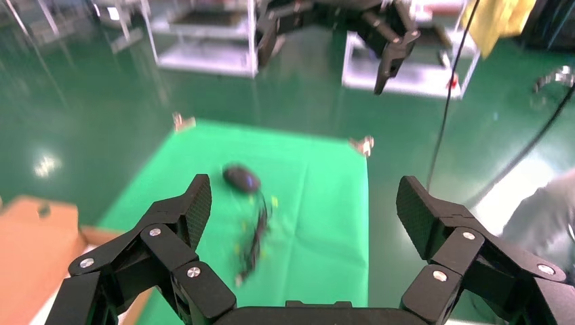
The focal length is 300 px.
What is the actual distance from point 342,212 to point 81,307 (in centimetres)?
60.2

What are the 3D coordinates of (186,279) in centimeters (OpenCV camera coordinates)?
(-2.9, 3.2, 8.4)

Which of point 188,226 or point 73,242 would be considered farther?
point 73,242

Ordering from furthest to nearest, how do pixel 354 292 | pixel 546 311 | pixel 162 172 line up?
pixel 162 172 > pixel 354 292 > pixel 546 311

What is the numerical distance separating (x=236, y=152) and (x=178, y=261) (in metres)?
0.691

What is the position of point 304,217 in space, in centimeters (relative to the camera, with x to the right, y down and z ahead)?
(3.4, 11.1, 63.6)

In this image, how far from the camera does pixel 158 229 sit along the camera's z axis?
107mm

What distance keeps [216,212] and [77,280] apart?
56.7 cm

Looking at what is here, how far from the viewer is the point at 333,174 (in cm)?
72.8

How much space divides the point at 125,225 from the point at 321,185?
1.418 feet

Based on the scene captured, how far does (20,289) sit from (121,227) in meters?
0.175

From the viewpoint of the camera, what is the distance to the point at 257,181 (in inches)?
26.74

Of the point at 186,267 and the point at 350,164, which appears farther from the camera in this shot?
the point at 350,164

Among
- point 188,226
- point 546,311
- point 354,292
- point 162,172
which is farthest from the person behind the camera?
point 162,172

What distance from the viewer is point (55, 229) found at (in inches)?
22.39

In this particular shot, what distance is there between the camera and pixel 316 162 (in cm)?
75.4

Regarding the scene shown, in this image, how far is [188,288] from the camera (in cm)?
8.1

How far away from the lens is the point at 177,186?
2.255ft

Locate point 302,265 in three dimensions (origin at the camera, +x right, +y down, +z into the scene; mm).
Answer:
(28, 188, 560)

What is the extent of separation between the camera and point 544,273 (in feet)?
0.289

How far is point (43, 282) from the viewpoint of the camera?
0.500 metres

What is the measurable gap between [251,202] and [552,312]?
0.607m

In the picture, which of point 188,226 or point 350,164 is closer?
point 188,226
